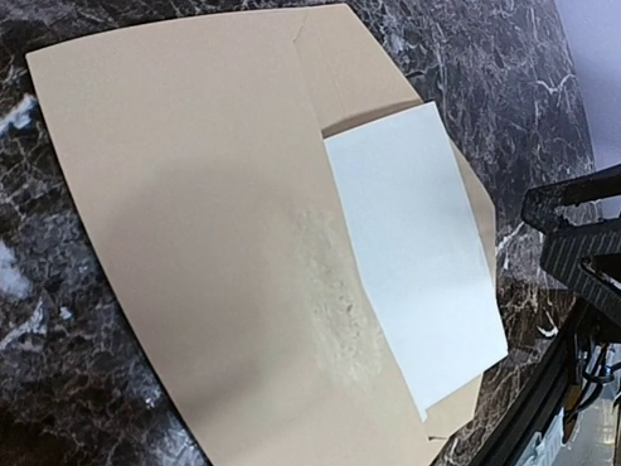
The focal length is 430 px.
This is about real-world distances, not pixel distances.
From point (68, 427) to point (353, 13) it is 19 centimetres.
Taking depth into account, point (325, 9) and point (515, 335) are 24 centimetres apart.
The depth of point (325, 9) is 17 centimetres.
From where the picture was taken, point (291, 205) is about 14 centimetres away.
As the crow flies, point (585, 87) to point (592, 311) is 33 centimetres.
The distance from the camera to point (68, 427) is 10 centimetres.
The additional distance from the camera to point (585, 87), beyond point (592, 311), is 12 centimetres.
Seen from the camera, point (515, 335) lies at a depth of 27 centimetres.
